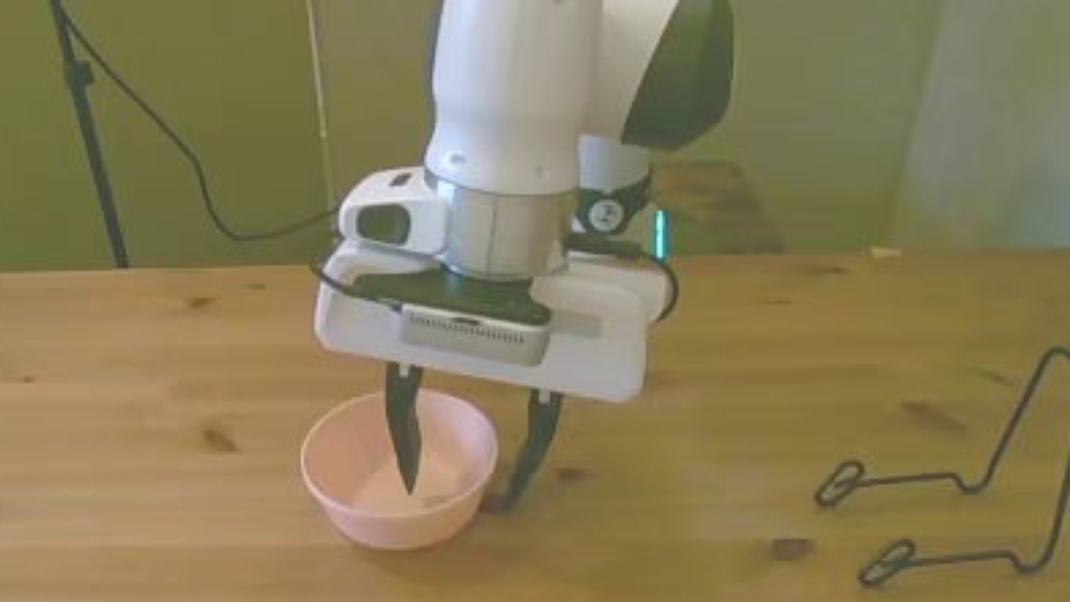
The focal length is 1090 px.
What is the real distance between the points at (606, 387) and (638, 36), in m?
0.199
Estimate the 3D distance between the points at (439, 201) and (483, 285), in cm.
5.5
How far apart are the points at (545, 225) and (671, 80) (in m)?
0.115
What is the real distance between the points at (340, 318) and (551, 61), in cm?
20.1
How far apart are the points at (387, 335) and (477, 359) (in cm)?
5.6
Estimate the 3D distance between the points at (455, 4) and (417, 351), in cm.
20.3
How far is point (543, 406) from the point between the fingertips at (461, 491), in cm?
9.1
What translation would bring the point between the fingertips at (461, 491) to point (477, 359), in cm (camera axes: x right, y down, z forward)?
0.8, -8.6, -6.3
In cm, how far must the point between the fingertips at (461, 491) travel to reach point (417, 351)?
11.1
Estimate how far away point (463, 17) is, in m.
0.543
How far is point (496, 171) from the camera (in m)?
0.566
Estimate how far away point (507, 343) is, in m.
0.632
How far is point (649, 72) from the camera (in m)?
0.613
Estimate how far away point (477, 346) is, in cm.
63.7
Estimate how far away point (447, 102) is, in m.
0.566
